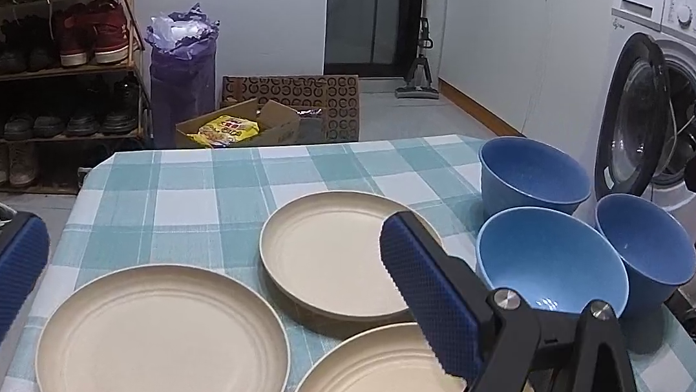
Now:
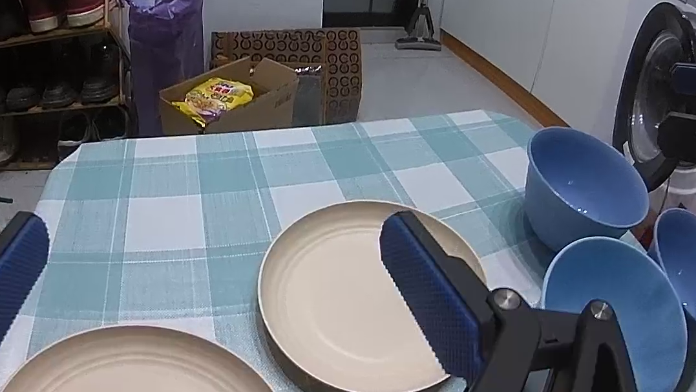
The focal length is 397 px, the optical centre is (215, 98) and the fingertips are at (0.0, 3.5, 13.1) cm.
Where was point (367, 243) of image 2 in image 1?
[348, 222]
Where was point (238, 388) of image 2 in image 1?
[245, 315]
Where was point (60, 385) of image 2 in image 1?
[100, 315]
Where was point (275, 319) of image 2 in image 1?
[276, 268]
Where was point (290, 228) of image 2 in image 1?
[285, 206]
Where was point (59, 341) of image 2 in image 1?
[101, 277]
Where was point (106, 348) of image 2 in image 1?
[139, 285]
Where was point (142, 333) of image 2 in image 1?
[169, 272]
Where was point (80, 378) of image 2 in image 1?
[117, 308]
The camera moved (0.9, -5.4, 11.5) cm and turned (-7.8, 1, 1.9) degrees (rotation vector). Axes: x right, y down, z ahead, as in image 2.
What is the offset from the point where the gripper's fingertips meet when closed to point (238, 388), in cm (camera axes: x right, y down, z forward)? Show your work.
Same point in image 1: (245, 315)
Lens distortion: too large to triangulate
Depth by eye ≈ 21.6 cm
Right of the camera ≈ 1.6 cm
Down from the camera ≈ 19.6 cm
Offset = (right, down, depth) - fingertips = (1.6, 19.6, 21.6) - (0.0, 3.5, 13.1) = (1.6, 16.1, 8.5) cm
Is that point where the fingertips would close? no
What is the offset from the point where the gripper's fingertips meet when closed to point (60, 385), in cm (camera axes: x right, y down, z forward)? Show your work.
Same point in image 1: (100, 315)
Lens distortion: too large to triangulate
Depth by eye ≈ 21.0 cm
Right of the camera ≈ -10.9 cm
Down from the camera ≈ 20.2 cm
Offset = (right, down, depth) - fingertips = (-10.9, 20.2, 21.0) - (0.0, 3.5, 13.1) = (-10.9, 16.7, 7.9) cm
Is that point where the fingertips would close? no
